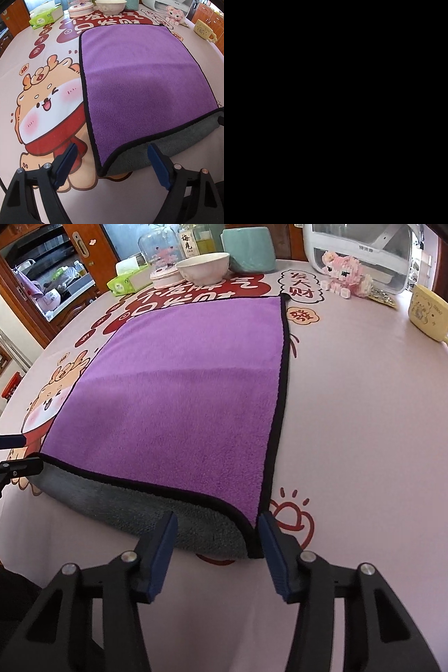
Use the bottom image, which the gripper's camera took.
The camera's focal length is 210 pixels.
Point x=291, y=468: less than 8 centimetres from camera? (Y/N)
N
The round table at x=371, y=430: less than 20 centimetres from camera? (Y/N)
Y
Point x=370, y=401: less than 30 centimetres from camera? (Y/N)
Y
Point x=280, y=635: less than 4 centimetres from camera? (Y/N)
N
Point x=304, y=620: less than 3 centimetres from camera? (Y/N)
N
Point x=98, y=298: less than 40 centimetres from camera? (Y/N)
N
